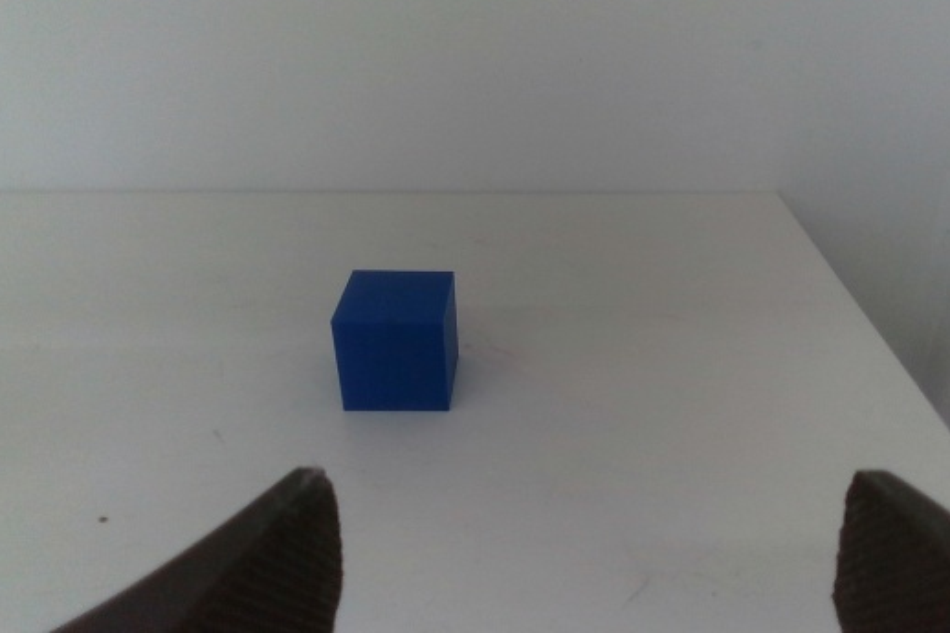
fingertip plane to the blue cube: 255mm
